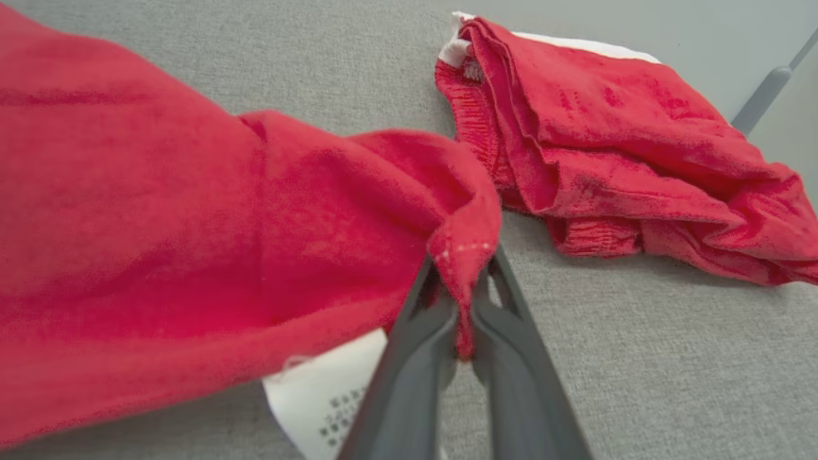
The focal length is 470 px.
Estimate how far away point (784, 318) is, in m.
0.200
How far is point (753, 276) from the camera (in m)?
0.199
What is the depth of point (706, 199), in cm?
16.7
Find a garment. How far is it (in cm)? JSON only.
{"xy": [609, 150], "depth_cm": 17.4}
